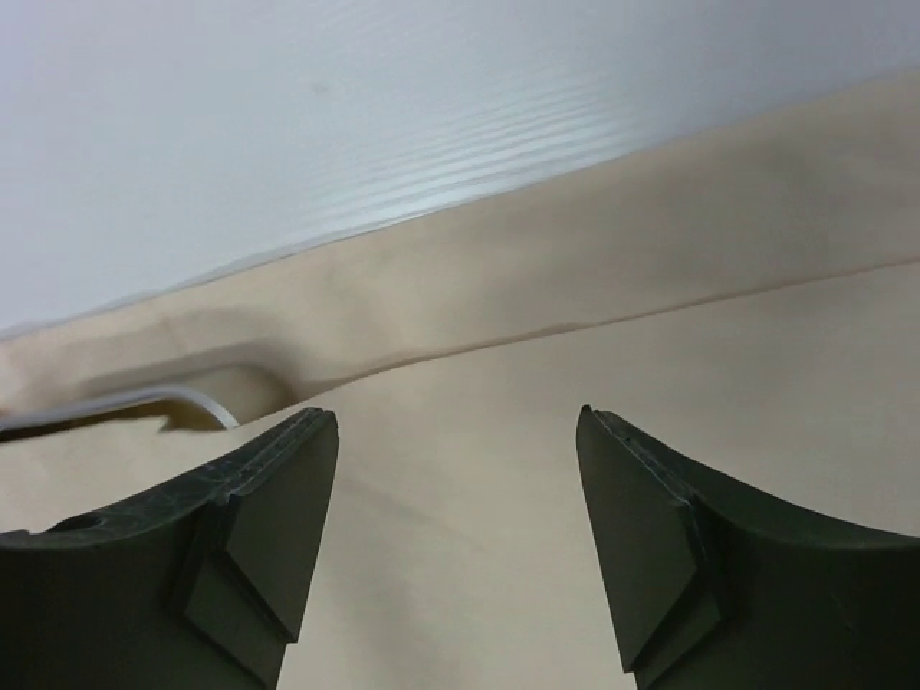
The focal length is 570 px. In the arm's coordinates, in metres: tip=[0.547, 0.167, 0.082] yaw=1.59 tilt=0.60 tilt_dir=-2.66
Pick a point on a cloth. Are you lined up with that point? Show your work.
Cloth: at (575, 361)
Going straight down, the gripper lands at: (502, 335)
Error right in the picture ≈ 0.027 m
Error up in the picture ≈ -0.008 m
Picture right, in the arm's axes = (cos(yaw), sin(yaw)) = (cos(1.59), sin(1.59)) = (-0.019, 1.000)
Picture up, in the arm's axes = (-sin(yaw), cos(yaw)) = (-1.000, -0.019)
Move = error right × picture right + error up × picture up = 0.027 × (-0.019, 1.000) + (-0.008) × (-1.000, -0.019) = (0.007, 0.027) m
Target = tip + move = (0.547, 0.167) + (0.007, 0.027) = (0.554, 0.194) m
Distance to move = √(0.007² + 0.027²) = 0.028 m
Lined up (within 0.02 m)? 0.028 ≥ 0.02, so no
